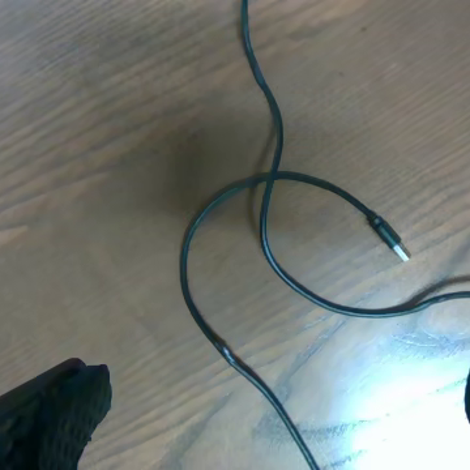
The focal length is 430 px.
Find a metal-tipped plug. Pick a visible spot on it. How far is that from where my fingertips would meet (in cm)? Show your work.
Where the fingertips would meet: pixel (285, 385), depth ≈ 9.5 cm
Metal-tipped plug: pixel (384, 230), depth ≈ 29.5 cm
Forward = object depth - fingertip depth = 29.5 - 9.5 = 20.0 cm
Right of the fingertips ≈ 6.6 cm
Down from the fingertips ≈ -3.7 cm
Total distance = √(forward² + right² + down²) = √(20.0² + 6.6² + (-3.7)²) = 21.4 cm
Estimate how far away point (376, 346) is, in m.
0.289
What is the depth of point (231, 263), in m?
0.302
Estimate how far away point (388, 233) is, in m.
0.294
